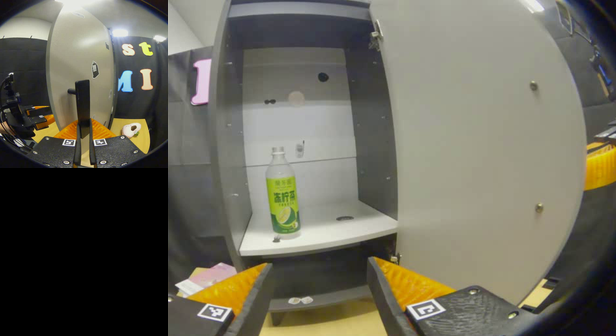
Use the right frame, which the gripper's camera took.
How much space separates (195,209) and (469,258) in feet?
3.66

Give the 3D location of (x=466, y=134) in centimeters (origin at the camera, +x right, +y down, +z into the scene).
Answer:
(12.7, -5.7, 32.8)

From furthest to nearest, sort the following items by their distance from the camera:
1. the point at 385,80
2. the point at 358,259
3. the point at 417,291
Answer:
1. the point at 358,259
2. the point at 385,80
3. the point at 417,291

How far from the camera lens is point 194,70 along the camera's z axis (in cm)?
64.4

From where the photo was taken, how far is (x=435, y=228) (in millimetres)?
405

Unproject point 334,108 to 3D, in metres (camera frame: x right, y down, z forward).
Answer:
(-0.197, -0.242, 0.698)

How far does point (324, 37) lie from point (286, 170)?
541 mm

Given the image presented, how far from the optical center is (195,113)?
673 millimetres

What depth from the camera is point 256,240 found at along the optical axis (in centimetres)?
37.6

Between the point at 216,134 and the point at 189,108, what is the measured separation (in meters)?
0.87

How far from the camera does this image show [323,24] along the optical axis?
0.45 metres

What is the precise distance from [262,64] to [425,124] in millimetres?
602

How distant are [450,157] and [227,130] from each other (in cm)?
45.0

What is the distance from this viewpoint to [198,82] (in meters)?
0.67

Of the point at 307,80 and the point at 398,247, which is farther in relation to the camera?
the point at 307,80

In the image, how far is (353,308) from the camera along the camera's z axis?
0.56 meters

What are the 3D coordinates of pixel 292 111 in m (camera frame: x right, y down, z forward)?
(-0.324, -0.217, 0.617)

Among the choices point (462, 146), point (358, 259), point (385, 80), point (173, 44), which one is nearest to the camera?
point (462, 146)

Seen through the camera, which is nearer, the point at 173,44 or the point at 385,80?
the point at 385,80

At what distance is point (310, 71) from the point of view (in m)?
0.64

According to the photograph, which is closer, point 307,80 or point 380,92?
point 380,92

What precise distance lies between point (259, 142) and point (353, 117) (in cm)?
35.2

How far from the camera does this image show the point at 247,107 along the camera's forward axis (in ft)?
1.74
